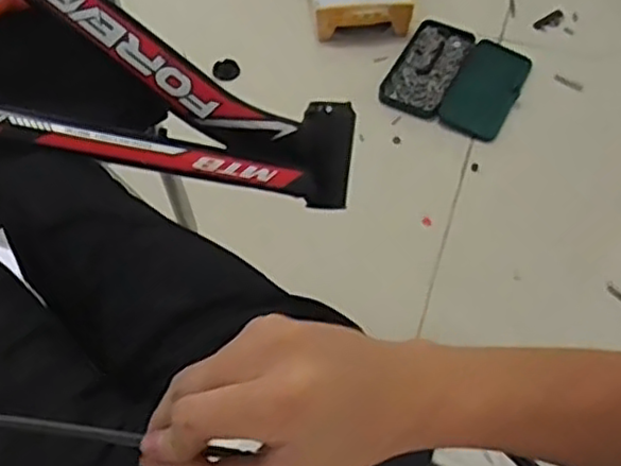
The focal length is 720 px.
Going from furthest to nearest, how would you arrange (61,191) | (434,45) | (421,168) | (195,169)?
(434,45), (421,168), (195,169), (61,191)

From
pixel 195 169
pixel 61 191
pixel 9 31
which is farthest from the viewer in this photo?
pixel 9 31

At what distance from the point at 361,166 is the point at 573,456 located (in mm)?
990

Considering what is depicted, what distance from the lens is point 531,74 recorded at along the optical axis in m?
1.445

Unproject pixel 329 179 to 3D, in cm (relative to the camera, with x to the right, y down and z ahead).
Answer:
(2.1, -6.0, 82.8)

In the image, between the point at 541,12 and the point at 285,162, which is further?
the point at 541,12

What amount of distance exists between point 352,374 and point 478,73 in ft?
3.991

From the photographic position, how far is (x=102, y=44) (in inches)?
29.24

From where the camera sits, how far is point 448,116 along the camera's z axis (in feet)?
4.530

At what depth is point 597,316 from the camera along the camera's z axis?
1.184 meters

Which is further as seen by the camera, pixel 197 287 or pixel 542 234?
pixel 542 234

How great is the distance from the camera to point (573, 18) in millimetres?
1520

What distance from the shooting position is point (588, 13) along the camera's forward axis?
1514 mm

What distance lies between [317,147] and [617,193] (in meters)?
0.726

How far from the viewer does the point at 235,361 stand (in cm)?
28.7

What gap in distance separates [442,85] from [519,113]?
6.11 inches

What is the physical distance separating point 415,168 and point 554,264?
29.5 centimetres

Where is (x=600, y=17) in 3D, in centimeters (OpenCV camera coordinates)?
(58.5, -43.5, 151.8)

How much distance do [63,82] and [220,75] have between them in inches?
14.17

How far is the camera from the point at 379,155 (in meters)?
1.343

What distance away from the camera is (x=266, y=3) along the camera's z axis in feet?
5.273

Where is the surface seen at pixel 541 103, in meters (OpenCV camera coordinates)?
(0.436, -0.243, 1.403)
